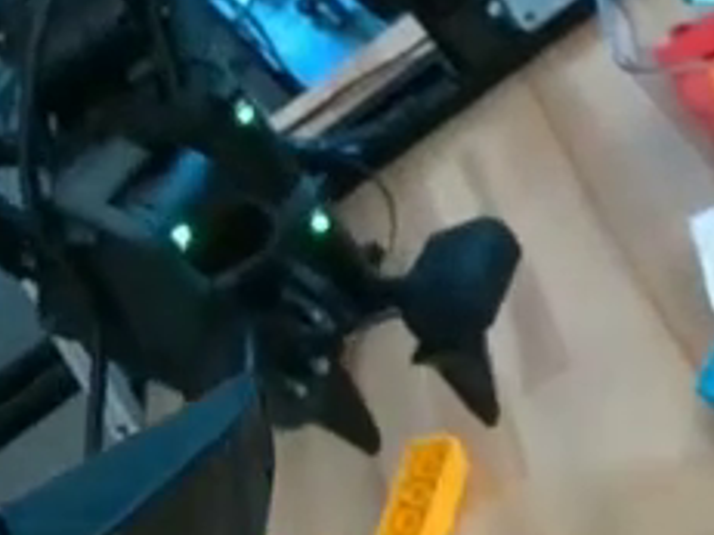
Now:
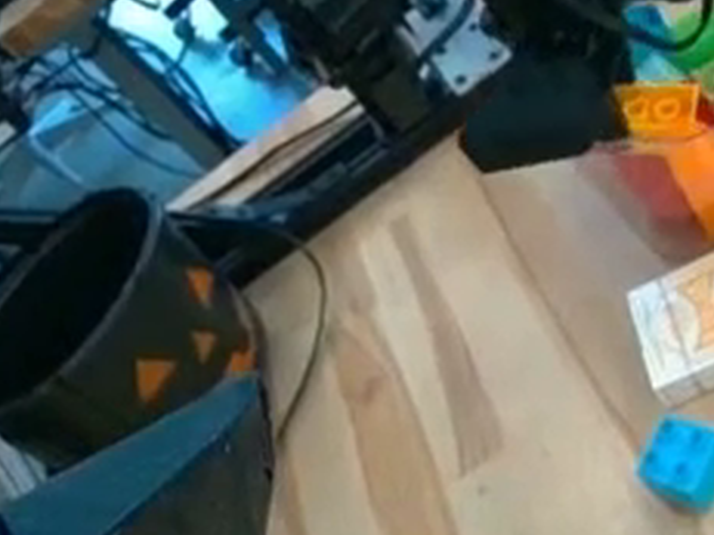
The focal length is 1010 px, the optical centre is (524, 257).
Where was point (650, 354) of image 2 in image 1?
[711, 277]
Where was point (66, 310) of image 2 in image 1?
hidden
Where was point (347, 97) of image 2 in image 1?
[418, 34]
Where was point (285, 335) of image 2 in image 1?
hidden
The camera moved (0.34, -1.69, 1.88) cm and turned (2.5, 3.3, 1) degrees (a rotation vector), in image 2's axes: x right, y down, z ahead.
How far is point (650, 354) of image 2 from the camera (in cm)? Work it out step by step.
In image 1: (711, 277)
Lens distortion: small
Corrected for the turn = (711, 277) rotated by (-2.5, -3.3, -1) degrees = (652, 318)
Parallax in y = 318 - 354 = -36 px
Pixels from centre = 318 - 257 = 61 px
Depth = (focal length * move down - pixels from centre * move ahead) / parallax = (1010 * (-1.69) - 61 * 1.88) / (-36) = (-1706.9 - 114.68) / (-36) = -1821.58 / (-36) = 50.6 cm
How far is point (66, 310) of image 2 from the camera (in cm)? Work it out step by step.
In image 1: hidden, so can't triangulate
Depth by eye: about 69.0 cm
